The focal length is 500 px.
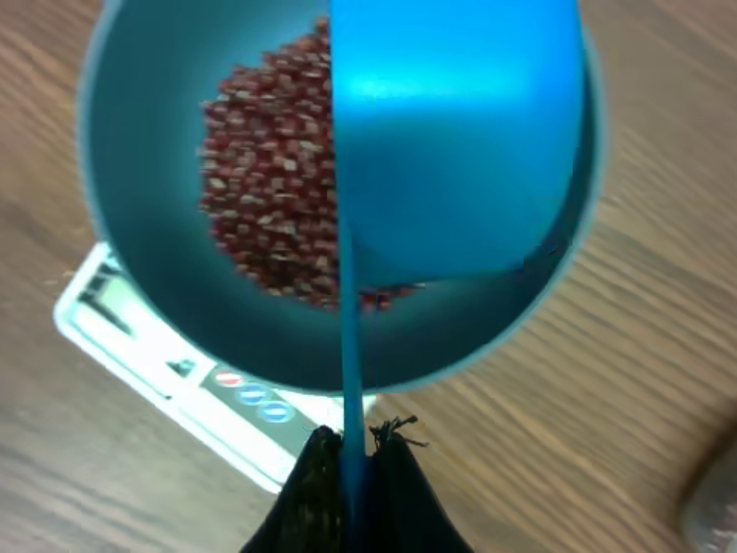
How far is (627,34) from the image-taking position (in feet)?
0.836

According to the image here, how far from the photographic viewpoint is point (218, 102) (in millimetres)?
207

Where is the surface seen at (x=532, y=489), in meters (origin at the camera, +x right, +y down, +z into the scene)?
(0.089, 0.115, 0.269)

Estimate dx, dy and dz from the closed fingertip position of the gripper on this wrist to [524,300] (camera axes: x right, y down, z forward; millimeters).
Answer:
(51, -26, 70)

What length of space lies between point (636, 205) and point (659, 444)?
0.130m

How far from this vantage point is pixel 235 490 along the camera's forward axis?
0.880 feet

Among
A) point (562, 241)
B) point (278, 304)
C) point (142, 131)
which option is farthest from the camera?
point (278, 304)

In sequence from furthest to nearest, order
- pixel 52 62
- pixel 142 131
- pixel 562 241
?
1. pixel 52 62
2. pixel 142 131
3. pixel 562 241

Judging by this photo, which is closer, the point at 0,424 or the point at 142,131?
the point at 142,131

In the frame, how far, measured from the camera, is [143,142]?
0.185 meters

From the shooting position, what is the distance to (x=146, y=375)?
249 mm

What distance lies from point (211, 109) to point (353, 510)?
0.605ft

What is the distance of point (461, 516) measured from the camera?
0.269m

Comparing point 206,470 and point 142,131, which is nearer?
point 142,131

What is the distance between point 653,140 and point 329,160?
0.580 feet

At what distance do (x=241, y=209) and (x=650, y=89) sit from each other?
217 millimetres

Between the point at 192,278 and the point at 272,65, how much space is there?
9.4 cm

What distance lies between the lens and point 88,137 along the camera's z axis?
0.158m

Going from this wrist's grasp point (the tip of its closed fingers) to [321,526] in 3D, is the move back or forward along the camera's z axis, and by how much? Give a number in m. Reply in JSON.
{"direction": "back", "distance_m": 0.036}

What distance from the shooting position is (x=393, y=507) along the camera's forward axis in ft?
0.209

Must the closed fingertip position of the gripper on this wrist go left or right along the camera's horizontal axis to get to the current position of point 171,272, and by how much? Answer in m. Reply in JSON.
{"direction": "left", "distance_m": 0.073}

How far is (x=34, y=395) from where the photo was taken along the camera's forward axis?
26.5 centimetres

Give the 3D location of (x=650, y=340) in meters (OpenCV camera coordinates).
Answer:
(0.151, 0.034, 0.264)

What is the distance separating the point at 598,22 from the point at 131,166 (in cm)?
23.7

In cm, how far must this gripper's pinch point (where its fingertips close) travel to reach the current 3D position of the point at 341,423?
15.5

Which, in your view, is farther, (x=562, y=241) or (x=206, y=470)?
(x=206, y=470)

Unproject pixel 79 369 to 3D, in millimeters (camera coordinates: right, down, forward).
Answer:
(-154, 49, 264)
